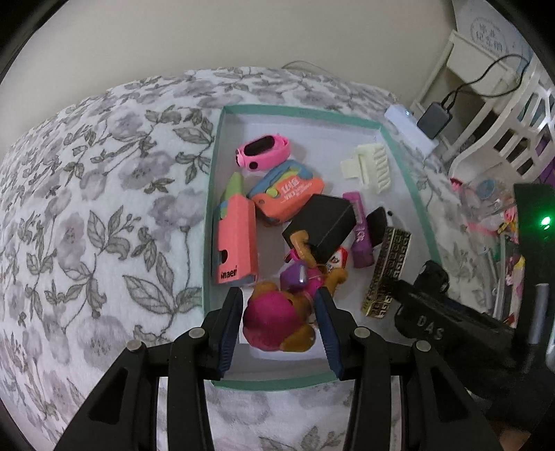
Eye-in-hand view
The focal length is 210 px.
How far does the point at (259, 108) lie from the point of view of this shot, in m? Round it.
About 0.24 meters.
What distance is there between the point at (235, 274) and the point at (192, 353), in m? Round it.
About 0.08 meters.
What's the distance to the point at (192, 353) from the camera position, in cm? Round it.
About 6 centimeters.
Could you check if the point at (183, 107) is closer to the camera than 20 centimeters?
No.
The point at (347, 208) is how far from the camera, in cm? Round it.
About 16 centimeters.
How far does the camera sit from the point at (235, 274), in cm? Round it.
About 15 centimeters.
